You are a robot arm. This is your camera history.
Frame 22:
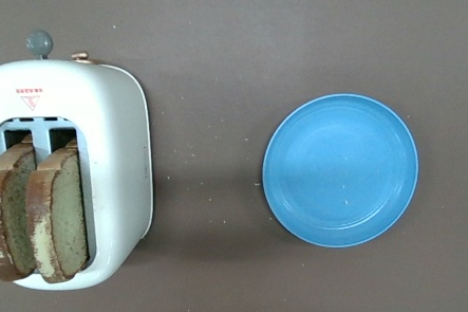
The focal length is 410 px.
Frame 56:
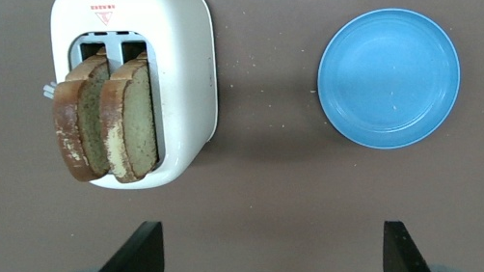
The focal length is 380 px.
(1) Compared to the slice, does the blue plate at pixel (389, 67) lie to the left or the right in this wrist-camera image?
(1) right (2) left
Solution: 1
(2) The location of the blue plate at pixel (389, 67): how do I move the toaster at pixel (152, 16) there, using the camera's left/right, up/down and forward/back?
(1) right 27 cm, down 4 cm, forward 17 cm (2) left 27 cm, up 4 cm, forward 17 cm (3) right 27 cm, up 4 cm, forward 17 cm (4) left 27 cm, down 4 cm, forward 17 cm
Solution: 1
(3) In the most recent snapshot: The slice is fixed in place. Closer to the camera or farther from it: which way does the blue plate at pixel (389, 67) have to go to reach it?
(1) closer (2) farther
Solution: 1
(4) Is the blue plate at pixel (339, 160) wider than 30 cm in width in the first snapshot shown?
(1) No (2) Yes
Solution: 1
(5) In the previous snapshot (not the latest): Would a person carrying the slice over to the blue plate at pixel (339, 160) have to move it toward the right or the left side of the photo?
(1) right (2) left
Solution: 1
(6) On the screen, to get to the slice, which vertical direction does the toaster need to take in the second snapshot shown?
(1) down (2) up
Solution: 1
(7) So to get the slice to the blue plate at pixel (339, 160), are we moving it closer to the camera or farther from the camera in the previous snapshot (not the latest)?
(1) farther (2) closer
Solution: 1
